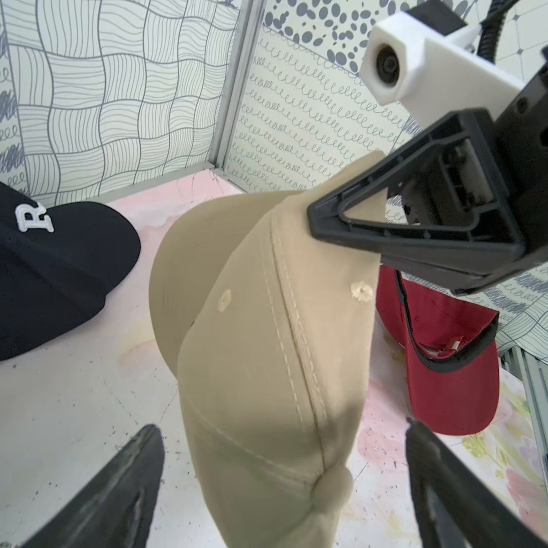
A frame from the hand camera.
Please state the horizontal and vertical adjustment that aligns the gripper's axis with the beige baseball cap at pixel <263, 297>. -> 0.8 centimeters to the left, 2.4 centimeters up.
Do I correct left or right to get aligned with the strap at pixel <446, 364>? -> Right.
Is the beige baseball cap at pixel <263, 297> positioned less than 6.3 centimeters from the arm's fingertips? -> Yes.
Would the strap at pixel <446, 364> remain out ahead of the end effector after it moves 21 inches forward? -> No.
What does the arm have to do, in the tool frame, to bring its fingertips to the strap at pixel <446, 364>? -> 23.0 centimeters to the right, 22.2 centimeters down, 26.6 centimeters forward.
